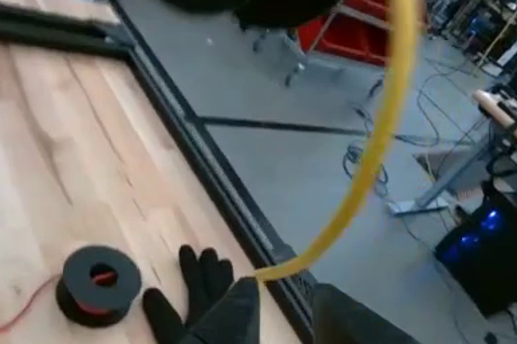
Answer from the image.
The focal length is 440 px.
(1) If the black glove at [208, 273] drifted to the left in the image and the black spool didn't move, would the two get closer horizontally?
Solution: yes
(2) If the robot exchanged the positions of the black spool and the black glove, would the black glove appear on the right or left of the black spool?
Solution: left
